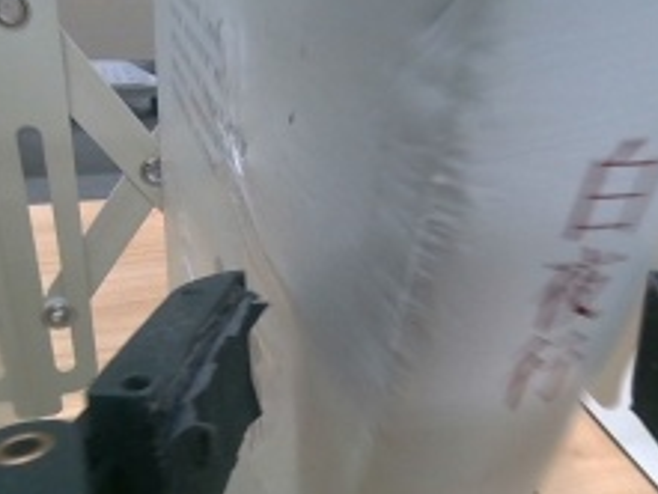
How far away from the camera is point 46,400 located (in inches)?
9.17

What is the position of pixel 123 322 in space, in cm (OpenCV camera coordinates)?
(-9.2, 3.5, 29.9)

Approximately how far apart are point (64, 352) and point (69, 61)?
10.2 centimetres

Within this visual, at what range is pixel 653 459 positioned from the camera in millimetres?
254

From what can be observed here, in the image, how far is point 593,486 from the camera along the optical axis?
9.54 inches

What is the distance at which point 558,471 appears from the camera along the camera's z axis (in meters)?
0.25

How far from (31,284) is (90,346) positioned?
3.2 cm

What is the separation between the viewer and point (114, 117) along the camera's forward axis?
0.20 meters

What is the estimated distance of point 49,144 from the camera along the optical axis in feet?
0.63

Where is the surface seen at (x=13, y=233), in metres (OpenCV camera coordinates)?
(-0.094, -0.004, 0.201)

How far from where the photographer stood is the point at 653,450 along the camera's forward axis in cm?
25.8

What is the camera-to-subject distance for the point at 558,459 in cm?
25.2

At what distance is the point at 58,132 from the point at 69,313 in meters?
0.07

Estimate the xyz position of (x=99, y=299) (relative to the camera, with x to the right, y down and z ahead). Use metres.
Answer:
(-0.106, 0.025, 0.309)

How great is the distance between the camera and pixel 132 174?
0.20 meters
